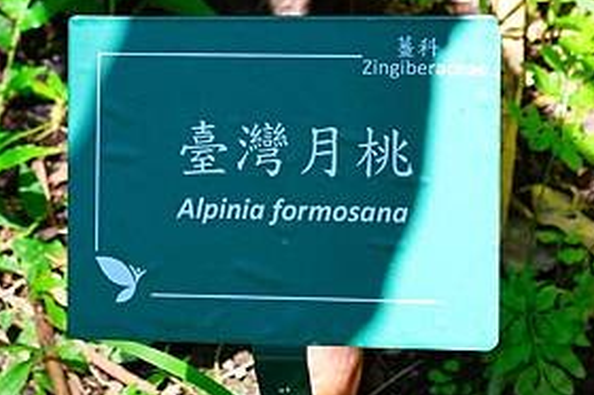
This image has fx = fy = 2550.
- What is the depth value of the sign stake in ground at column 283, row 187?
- Approx. 120.0 centimetres.
